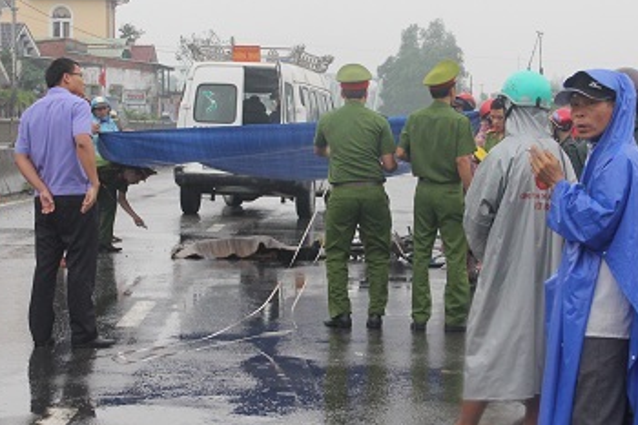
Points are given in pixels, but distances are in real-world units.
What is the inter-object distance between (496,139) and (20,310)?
4.27 metres

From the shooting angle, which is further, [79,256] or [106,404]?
[79,256]

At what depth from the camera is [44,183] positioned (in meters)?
10.1

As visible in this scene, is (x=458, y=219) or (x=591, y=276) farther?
(x=458, y=219)

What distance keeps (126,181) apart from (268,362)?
708cm

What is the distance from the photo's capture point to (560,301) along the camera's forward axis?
565 centimetres

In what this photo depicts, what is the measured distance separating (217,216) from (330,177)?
39.7 ft

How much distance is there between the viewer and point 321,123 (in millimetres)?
11160

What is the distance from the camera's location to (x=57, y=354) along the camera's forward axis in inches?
385

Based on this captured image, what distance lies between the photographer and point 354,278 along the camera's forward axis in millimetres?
14428

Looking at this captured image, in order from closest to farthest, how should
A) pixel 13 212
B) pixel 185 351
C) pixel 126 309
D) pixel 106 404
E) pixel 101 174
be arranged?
pixel 106 404 → pixel 185 351 → pixel 126 309 → pixel 101 174 → pixel 13 212

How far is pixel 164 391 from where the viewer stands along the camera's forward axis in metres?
8.59

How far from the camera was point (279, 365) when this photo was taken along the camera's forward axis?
9522 millimetres

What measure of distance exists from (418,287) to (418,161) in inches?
37.9

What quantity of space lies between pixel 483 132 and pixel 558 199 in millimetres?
8637

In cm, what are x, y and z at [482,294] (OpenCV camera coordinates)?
(75, 38, 697)

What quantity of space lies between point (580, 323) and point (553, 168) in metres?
0.58

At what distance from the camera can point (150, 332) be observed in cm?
1080

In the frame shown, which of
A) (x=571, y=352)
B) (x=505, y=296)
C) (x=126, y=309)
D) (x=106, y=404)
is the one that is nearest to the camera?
(x=571, y=352)

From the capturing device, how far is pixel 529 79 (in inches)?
282

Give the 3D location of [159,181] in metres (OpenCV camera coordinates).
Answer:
(-3.84, -0.75, 36.82)

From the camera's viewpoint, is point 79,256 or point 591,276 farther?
point 79,256

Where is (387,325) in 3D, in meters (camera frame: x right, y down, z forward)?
(0.51, 0.84, 11.32)
